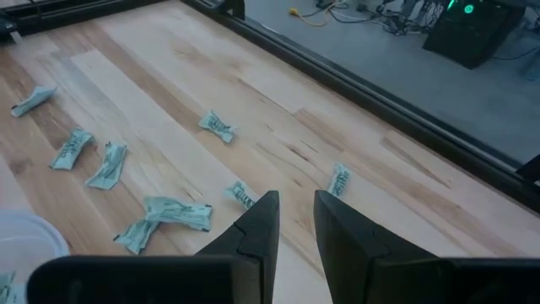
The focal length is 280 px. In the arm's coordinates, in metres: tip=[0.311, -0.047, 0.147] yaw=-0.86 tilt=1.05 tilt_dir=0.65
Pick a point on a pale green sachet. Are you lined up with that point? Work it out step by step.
Pale green sachet: at (105, 177)
Where the gripper would land if lowered vertically: (264, 298)
Offset right in the picture ≈ -0.175 m
Offset up in the picture ≈ 0.114 m
Picture right, in the arm's axes = (cos(yaw), sin(yaw)) = (cos(-0.86), sin(-0.86)) = (0.652, -0.758)
Picture up, in the arm's axes = (-sin(yaw), cos(yaw)) = (0.758, 0.652)
Move = offset right × picture right + offset up × picture up = -0.175 × (0.652, -0.758) + 0.114 × (0.758, 0.652) = (-0.028, 0.207) m
Target = tip + move = (0.311, -0.047) + (-0.028, 0.207) = (0.283, 0.160) m
Distance to move = √((-0.028)² + 0.207²) = 0.209 m
Lined up (within 0.02 m)? 0.209 ≥ 0.02, so no
